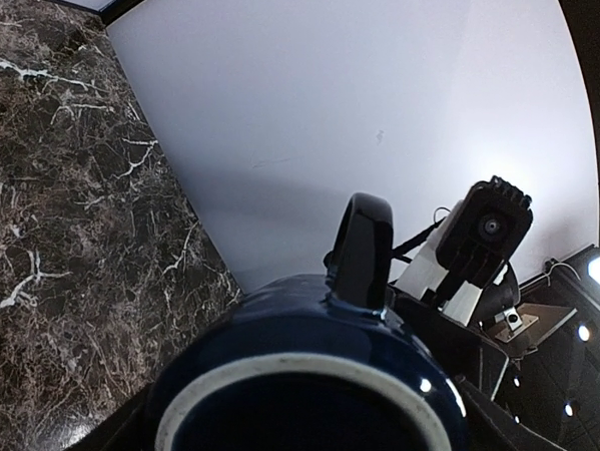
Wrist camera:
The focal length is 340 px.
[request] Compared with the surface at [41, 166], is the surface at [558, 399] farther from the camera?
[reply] yep
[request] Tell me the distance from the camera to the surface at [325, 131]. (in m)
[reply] 0.662 m
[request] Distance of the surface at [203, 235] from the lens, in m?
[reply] 0.647 m
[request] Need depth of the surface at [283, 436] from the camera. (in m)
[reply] 0.064 m
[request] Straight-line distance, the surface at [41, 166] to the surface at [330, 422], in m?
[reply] 0.394 m
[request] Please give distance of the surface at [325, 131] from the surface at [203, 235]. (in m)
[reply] 0.311 m
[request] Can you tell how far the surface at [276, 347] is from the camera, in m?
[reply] 0.062 m
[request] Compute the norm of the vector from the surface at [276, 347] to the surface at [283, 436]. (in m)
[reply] 0.022 m
